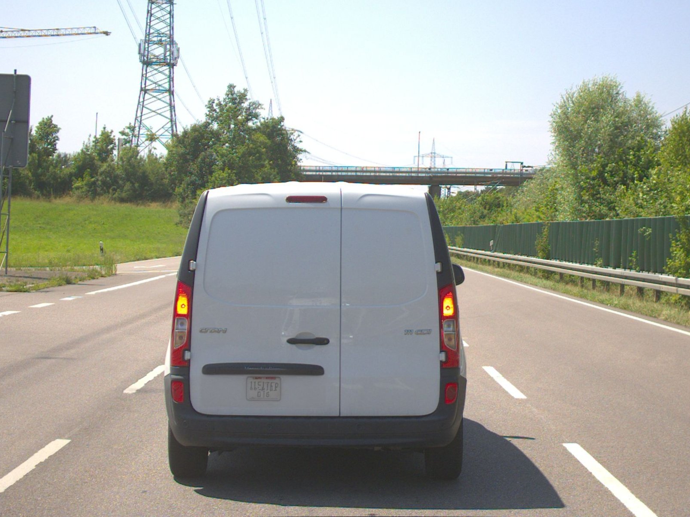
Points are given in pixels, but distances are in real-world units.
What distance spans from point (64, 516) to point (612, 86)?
49750 mm

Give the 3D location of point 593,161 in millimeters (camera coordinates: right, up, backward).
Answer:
(9144, 3561, -54273)

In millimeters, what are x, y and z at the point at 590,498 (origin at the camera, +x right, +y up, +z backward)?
(1407, -1368, -8462)

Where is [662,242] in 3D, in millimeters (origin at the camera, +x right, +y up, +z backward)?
(6984, 345, -32382)

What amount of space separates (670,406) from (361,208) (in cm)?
560

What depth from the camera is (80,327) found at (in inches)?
869

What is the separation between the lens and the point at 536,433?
11.1 metres

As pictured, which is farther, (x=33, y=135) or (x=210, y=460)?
(x=33, y=135)

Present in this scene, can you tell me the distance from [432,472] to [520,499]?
0.52 meters

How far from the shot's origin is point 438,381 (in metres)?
8.29

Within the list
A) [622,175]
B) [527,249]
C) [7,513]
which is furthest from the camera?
[527,249]

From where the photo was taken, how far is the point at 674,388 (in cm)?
1455

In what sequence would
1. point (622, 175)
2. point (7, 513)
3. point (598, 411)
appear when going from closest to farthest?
1. point (7, 513)
2. point (598, 411)
3. point (622, 175)

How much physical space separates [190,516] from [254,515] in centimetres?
36

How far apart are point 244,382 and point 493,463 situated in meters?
2.19

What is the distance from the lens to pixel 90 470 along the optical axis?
919cm

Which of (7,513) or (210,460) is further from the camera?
(210,460)

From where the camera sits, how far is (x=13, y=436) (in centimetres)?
1064

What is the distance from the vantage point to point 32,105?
132ft

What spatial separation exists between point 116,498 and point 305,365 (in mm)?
1304

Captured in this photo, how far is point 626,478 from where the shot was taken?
9183 mm

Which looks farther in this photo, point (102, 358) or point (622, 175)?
point (622, 175)

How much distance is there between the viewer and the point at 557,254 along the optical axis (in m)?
47.7
